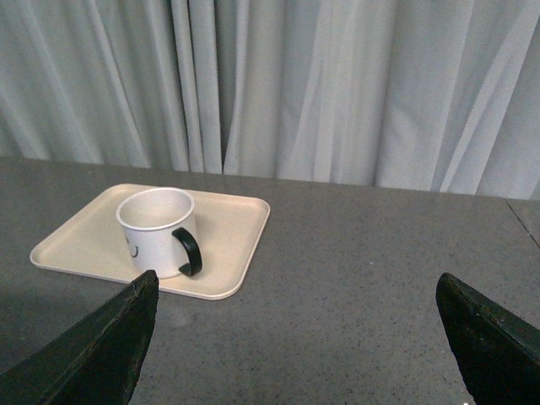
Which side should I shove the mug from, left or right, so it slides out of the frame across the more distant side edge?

left

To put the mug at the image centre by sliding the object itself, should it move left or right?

right

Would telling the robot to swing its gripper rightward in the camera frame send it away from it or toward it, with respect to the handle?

away from it

